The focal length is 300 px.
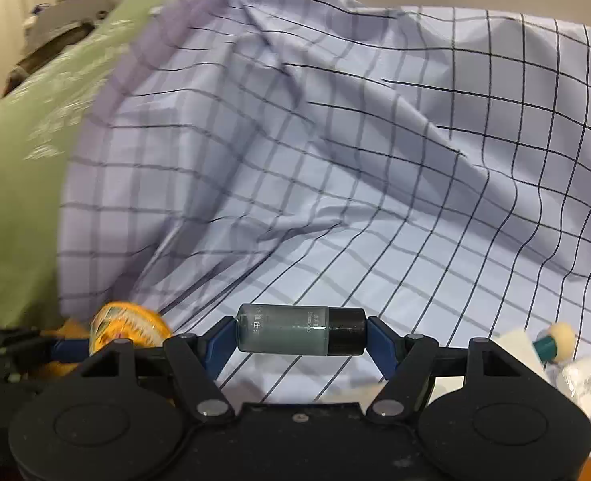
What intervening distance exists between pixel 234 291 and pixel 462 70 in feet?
0.996

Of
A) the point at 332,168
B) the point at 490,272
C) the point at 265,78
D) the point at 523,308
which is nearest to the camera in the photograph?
the point at 523,308

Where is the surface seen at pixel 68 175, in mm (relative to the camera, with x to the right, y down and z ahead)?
(-195, -58, 199)

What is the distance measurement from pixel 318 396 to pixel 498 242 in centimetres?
24.8

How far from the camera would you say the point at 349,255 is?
1.011 feet

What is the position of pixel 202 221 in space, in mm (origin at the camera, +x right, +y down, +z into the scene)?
(-86, -18, 269)

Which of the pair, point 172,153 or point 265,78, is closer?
point 172,153

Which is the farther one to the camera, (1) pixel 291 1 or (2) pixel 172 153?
(1) pixel 291 1

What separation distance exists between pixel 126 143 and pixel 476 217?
1.158ft

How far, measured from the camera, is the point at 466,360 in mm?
75

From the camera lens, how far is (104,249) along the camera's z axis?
21.6 cm

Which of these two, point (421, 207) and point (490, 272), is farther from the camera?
point (421, 207)

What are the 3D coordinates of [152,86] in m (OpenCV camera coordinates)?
(-0.144, -0.155, 0.247)

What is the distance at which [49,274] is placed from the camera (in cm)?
18.8

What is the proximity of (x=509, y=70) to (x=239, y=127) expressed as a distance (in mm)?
263

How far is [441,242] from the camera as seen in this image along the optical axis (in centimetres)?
30.4

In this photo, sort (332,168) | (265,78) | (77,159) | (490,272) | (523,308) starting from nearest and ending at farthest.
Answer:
(77,159) < (523,308) < (490,272) < (265,78) < (332,168)

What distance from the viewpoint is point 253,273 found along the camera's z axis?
30.4 cm

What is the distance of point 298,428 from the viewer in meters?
0.050

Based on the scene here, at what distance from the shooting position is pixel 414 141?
0.264m

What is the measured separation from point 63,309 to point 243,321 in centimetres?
19.3

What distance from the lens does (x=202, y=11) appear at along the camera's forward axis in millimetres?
271

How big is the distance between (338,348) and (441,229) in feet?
0.809
